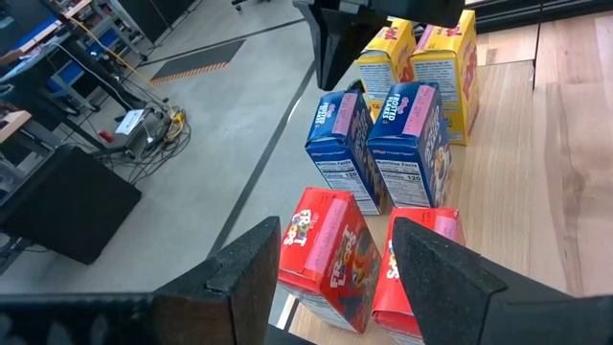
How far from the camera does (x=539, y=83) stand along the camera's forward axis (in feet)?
1.356

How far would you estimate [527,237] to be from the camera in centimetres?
26.9

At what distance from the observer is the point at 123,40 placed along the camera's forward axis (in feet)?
14.470

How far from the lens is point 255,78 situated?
107.28 inches

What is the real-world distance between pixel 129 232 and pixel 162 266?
533mm

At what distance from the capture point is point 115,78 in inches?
112.76

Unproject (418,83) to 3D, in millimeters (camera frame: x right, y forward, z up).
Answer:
(91, 259, 77)

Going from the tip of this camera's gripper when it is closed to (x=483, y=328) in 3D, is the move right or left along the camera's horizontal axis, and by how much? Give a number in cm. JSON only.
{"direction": "right", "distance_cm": 2.4}

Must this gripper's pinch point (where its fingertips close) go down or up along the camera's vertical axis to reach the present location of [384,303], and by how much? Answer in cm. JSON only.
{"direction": "down", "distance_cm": 5.0}

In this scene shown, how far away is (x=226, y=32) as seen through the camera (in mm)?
3790

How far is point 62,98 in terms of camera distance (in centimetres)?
376.5

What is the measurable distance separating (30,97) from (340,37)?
307.3 centimetres

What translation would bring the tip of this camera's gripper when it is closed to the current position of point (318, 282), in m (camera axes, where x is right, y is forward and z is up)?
(-0.004, 0.084, -0.048)

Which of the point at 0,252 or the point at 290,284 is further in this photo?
the point at 0,252

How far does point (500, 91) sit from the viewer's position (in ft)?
1.237

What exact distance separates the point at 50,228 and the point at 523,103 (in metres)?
2.347

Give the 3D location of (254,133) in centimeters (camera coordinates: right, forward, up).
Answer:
(-38.7, 218.8, 29.4)

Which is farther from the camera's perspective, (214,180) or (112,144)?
(112,144)

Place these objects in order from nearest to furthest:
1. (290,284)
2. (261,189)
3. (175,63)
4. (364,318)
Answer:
(290,284) → (364,318) → (261,189) → (175,63)

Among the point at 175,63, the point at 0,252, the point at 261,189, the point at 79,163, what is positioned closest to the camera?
the point at 261,189

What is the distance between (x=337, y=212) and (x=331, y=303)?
62 millimetres

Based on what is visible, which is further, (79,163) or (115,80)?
(115,80)

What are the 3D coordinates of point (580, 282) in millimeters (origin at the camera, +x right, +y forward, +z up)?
(238, 268, -93)

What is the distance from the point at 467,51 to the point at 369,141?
14.5 centimetres

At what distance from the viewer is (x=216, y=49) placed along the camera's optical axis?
3.588 m

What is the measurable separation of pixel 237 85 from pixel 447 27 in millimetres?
2762

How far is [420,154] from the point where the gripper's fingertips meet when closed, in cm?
15.1
